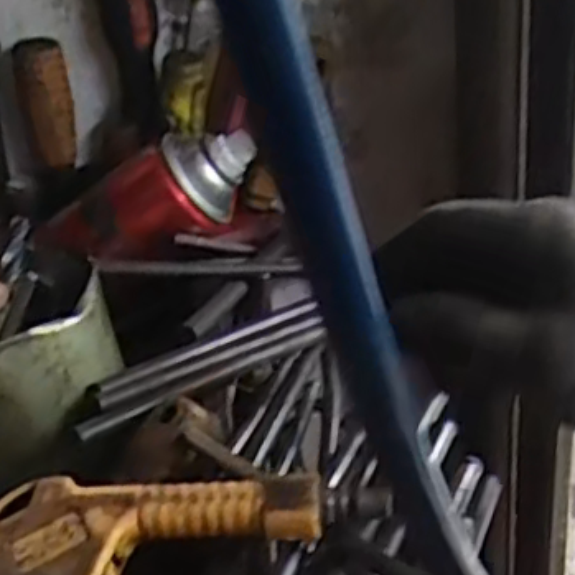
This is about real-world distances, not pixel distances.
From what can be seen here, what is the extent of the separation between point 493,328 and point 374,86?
0.293m

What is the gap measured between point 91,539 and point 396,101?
358 mm

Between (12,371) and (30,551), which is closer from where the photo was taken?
(30,551)

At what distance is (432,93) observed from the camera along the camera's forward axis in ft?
1.906

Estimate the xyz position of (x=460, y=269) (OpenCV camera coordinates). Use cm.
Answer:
(6.3, -0.7, 34.0)

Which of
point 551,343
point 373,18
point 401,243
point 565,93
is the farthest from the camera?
point 373,18

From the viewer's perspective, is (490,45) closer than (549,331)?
No

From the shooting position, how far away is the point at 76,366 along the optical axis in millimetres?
403

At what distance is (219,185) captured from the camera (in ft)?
1.669

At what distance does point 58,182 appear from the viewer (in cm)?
56.6

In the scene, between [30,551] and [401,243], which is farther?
[401,243]

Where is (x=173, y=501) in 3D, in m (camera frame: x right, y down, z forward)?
(-0.041, 0.076, 0.327)

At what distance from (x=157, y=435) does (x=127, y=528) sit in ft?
0.204

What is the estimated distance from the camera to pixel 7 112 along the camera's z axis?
21.89 inches

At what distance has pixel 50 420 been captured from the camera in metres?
0.400

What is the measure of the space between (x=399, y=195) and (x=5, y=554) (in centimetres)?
36.7

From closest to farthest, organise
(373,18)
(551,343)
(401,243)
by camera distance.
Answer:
(551,343), (401,243), (373,18)

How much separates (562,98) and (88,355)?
276 millimetres

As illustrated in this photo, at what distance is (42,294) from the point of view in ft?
1.500

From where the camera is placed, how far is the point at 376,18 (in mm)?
563

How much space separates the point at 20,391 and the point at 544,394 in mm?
212

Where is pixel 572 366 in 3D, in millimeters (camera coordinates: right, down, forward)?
(98, 27, 316)

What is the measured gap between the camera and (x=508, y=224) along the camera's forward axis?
0.341 m
